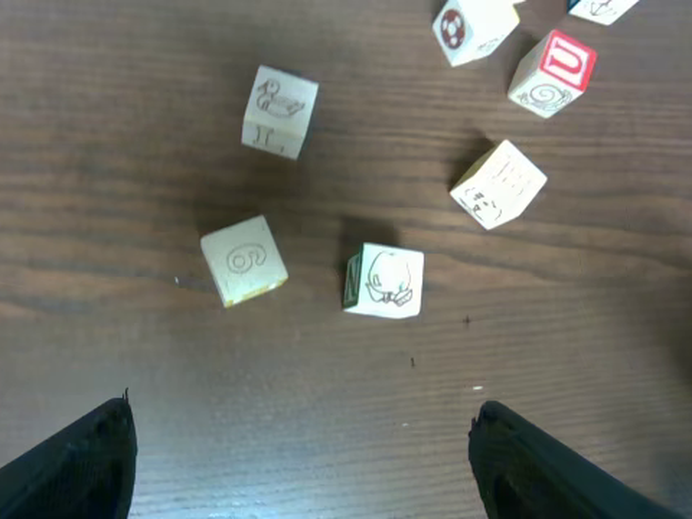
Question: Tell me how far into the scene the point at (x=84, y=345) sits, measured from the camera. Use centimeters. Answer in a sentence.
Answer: The distance from the camera to the point at (x=84, y=345) is 20.5 cm.

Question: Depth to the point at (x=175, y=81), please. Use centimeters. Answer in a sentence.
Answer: The distance from the camera to the point at (x=175, y=81) is 24.0 cm.

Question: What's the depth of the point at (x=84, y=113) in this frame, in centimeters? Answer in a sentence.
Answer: From the viewpoint of this photo, the point at (x=84, y=113) is 22.4 cm away.

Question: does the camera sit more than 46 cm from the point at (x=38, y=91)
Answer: no

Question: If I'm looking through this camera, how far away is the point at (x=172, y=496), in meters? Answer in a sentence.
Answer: Along the camera's viewing axis, the point at (x=172, y=496) is 0.204 m out.

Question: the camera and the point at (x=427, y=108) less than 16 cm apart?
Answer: no

